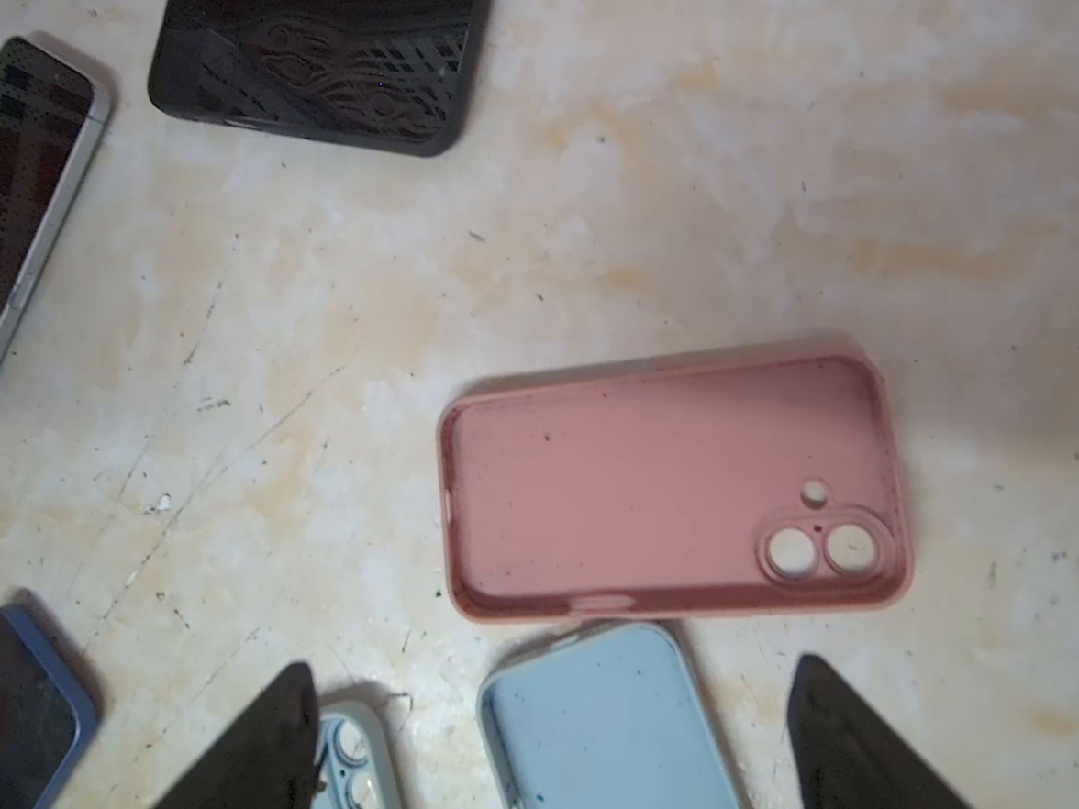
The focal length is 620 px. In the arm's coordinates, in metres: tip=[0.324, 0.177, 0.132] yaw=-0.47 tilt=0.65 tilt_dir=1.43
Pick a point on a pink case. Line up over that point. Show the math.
Pink case: at (666, 481)
Where the gripper would land: (624, 562)
Offset right in the picture ≈ 0.014 m
Offset up in the picture ≈ 0.025 m
Picture right, in the arm's axes = (cos(yaw), sin(yaw)) = (cos(-0.47), sin(-0.47)) = (0.892, -0.453)
Picture up, in the arm's axes = (-sin(yaw), cos(yaw)) = (0.453, 0.892)
Move = offset right × picture right + offset up × picture up = 0.014 × (0.892, -0.453) + 0.025 × (0.453, 0.892) = (0.024, 0.016) m
Goal = tip + move = (0.324, 0.177) + (0.024, 0.016) = (0.348, 0.193) m
Distance to move = √(0.024² + 0.016²) = 0.029 m
Lined up to begin with (within 0.02 m)? 0.029 ≥ 0.02, so no
